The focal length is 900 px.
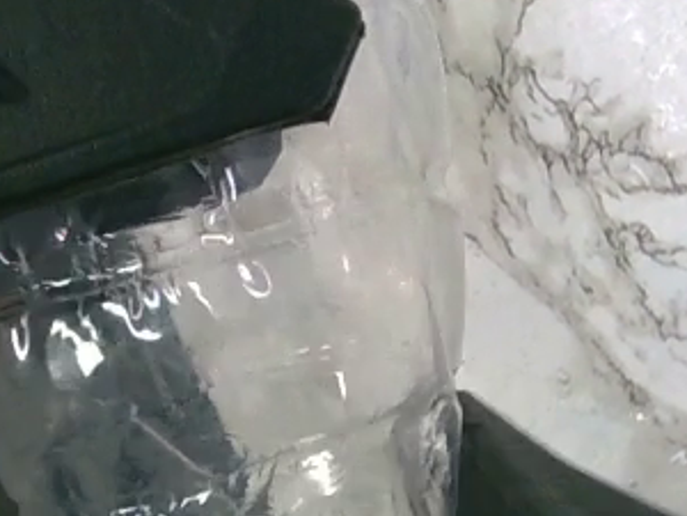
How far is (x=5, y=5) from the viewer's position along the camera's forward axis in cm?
8.6

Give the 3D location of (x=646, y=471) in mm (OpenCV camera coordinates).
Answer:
(117, 83, 354)

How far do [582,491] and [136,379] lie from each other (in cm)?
5.1

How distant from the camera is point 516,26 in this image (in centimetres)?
36.9

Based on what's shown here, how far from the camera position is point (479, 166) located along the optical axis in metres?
0.375

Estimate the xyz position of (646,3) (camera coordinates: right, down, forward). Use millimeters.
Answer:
(114, -96, 352)

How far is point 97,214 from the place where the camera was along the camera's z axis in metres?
0.101

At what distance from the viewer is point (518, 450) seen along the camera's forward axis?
0.112 m

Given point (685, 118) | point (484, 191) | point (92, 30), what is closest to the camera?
point (92, 30)

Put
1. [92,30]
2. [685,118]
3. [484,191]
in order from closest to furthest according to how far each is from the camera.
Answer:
[92,30], [685,118], [484,191]

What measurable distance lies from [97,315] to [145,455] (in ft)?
0.056

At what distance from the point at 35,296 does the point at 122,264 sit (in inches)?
0.44

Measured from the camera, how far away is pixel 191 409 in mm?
102

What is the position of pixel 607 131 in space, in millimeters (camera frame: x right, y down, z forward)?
(101, -48, 357)

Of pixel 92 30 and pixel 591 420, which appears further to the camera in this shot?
pixel 591 420

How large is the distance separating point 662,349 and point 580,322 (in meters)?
0.032

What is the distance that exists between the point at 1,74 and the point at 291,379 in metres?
0.046

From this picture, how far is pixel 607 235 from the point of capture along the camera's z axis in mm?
358

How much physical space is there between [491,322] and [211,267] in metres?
0.284

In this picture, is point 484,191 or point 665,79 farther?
point 484,191

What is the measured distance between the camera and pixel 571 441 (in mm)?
364

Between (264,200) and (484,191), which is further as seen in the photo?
(484,191)

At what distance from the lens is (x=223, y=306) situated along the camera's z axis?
0.103 m
